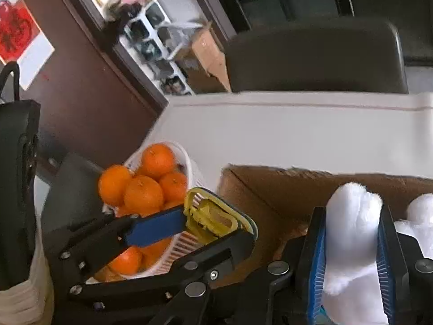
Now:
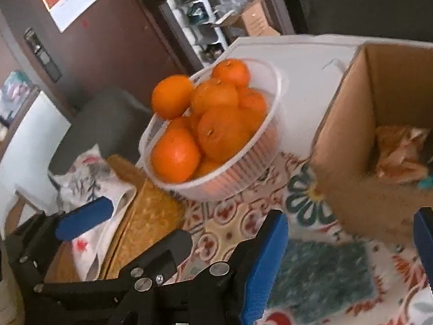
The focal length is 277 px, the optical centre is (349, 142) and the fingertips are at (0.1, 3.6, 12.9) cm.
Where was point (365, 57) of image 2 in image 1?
[235, 176]
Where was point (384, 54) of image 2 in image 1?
[248, 175]
